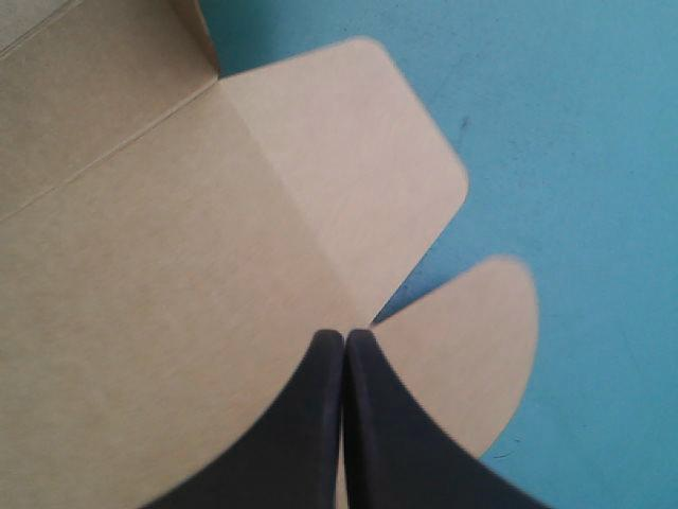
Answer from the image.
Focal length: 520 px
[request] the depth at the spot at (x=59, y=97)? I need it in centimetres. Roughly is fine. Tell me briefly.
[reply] Somewhere near 37 centimeters.
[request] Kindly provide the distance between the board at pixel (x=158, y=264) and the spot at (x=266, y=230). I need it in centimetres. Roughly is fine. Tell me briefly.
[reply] Roughly 7 centimeters.
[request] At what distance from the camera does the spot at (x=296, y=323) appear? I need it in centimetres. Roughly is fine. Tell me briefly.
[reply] Roughly 35 centimeters.
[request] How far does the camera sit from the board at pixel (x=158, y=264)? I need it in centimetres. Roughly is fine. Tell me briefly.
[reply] Roughly 35 centimeters.
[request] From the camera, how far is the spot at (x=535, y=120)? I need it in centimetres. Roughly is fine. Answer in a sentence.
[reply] I'd say 41 centimeters.
